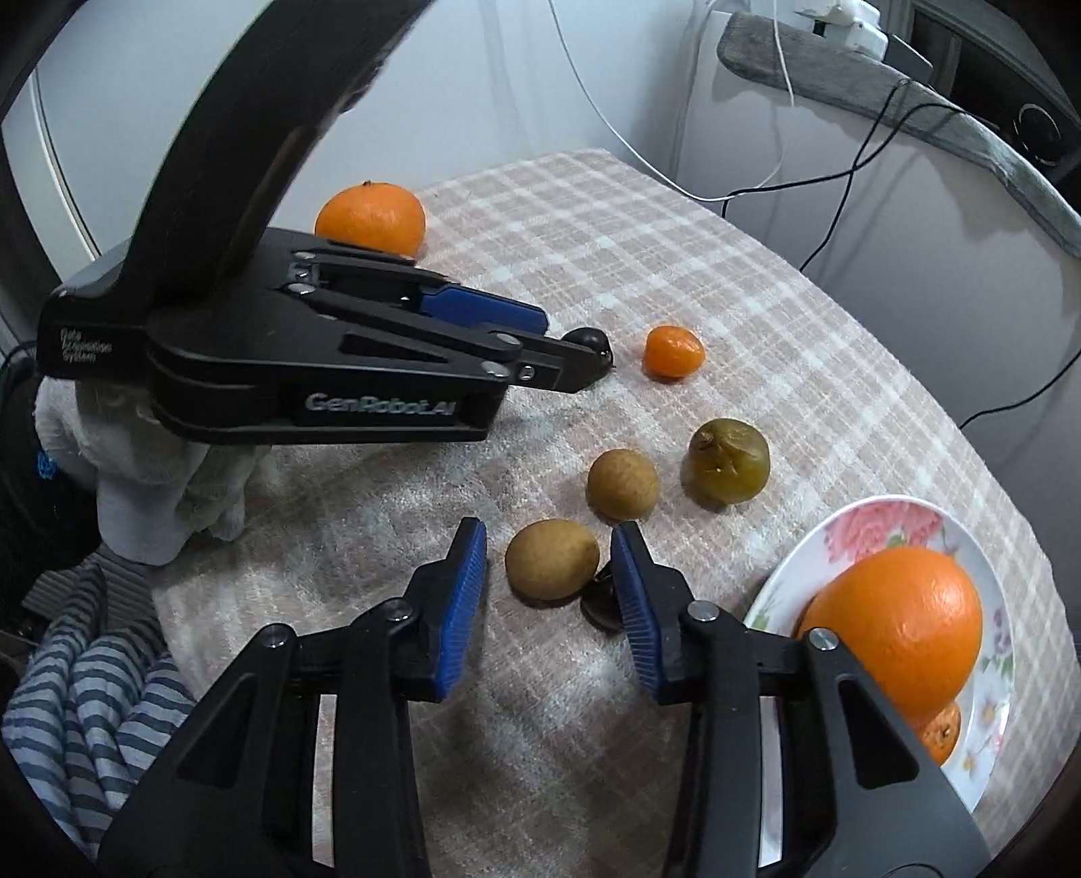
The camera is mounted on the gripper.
Taking the small orange seen at x=673, y=348 as the fixed target, in which direction, right or left, must the plate seen at x=869, y=525 travel within the frame?
left
Is the width of the brown fruit seen at x=553, y=556 over 70 mm? True or false?
false
Which way along the image's horizontal axis does the brown fruit seen at x=553, y=556 need to go to meet the plate seen at x=869, y=525? Reply with left or right.
right
To reach where the brown fruit seen at x=553, y=556 sits, must the small orange seen at x=673, y=348 move closer to the camera or farther from the camera?
closer
